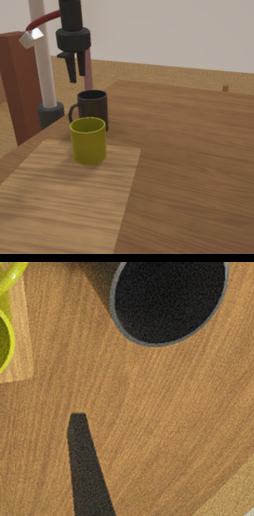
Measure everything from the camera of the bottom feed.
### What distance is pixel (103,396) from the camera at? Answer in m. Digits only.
0.404

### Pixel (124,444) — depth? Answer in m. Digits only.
0.503

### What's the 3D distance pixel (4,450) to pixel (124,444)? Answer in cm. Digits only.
18.6

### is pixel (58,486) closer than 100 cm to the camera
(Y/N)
Y

